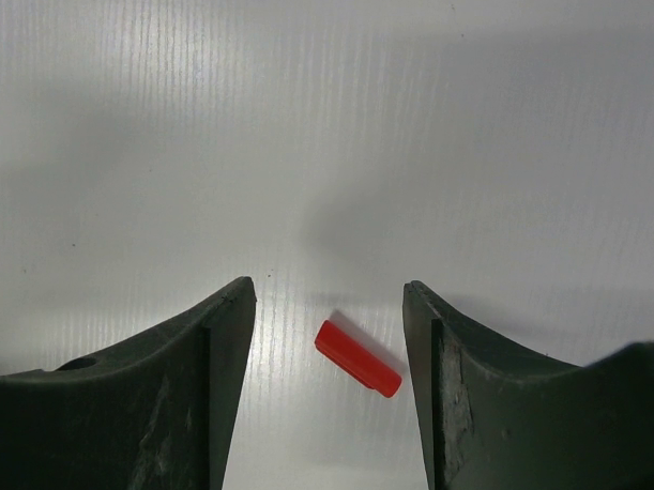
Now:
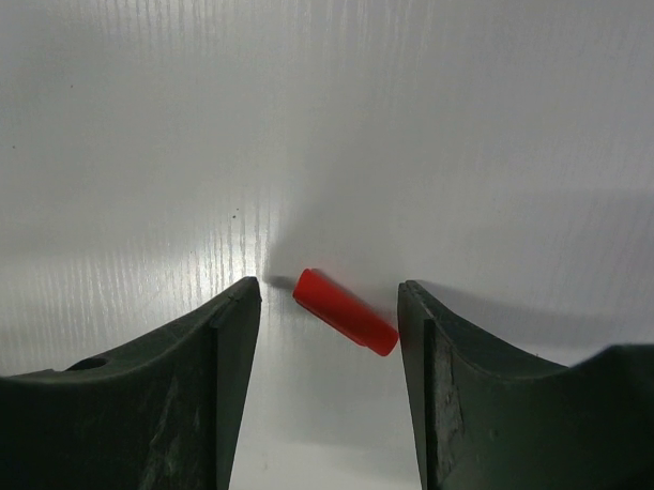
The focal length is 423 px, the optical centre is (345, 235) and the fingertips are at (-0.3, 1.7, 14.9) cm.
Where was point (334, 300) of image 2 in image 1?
[348, 346]
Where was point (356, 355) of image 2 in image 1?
[365, 399]
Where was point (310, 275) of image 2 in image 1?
[330, 325]
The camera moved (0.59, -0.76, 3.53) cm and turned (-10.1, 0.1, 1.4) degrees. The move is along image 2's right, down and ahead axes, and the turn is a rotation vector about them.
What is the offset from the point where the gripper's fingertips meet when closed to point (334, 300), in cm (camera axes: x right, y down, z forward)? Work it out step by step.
In image 1: (348, 346)
Lens distortion: small
Without the rotation = (348, 346) rotated by (10.1, -0.1, -1.4) degrees = (349, 269)
Parallax in y = 269 − 300 = -31 px
Pixels from centre = 269 − 235 = 34 px
Depth = (focal length × move down − pixels from centre × move ahead) / parallax = (423 × (-0.76) − 34 × 3.53) / (-31) = (-321.48 − 120.02) / (-31) = -441.5 / (-31) = 14.2 cm
Right of the camera = (x − centre x) × depth / focal length = (334 − 345) × 14.2 / 423 = -0.4 cm
Down from the camera = (y − centre y) × depth / focal length = (300 − 235) × 14.2 / 423 = 2.2 cm
From the fingertips = (right, down, depth) − fingertips = (-0.4, 2.2, 14.2) − (-0.3, 1.7, 14.9) = (-0.1, 0.5, -0.7) cm
Between the fingers? yes
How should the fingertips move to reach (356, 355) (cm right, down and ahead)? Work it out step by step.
In image 1: (365, 399)
Lens distortion: small
Without the rotation = (365, 399) rotated by (10.1, -0.1, -1.4) degrees = (366, 317)
Parallax in y = 317 − 355 = -38 px
Pixels from centre = 317 − 235 = 82 px
Depth = (focal length × move down − pixels from centre × move ahead) / parallax = (423 × (-0.76) − 82 × 3.53) / (-38) = (-321.48 − 289.46) / (-38) = -610.94 / (-38) = 16.1 cm
Right of the camera = (x − centre x) × depth / focal length = (356 − 345) × 16.1 / 423 = 0.4 cm
Down from the camera = (y − centre y) × depth / focal length = (355 − 235) × 16.1 / 423 = 4.6 cm
From the fingertips = (right, down, depth) − fingertips = (0.4, 4.6, 16.1) − (-0.3, 1.7, 14.9) = (0.7, 2.9, 1.2) cm
Between the fingers? no
